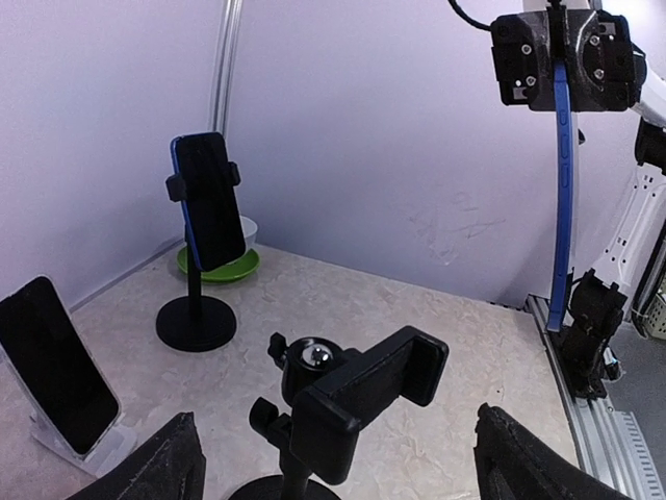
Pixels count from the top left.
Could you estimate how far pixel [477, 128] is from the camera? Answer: 63.3 cm
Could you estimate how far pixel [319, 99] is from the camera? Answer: 68.9 cm
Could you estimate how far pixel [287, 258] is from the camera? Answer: 70.9 cm
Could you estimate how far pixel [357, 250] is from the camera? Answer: 78.5 cm
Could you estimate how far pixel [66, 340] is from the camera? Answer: 24.3 cm
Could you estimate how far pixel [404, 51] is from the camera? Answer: 61.5 cm
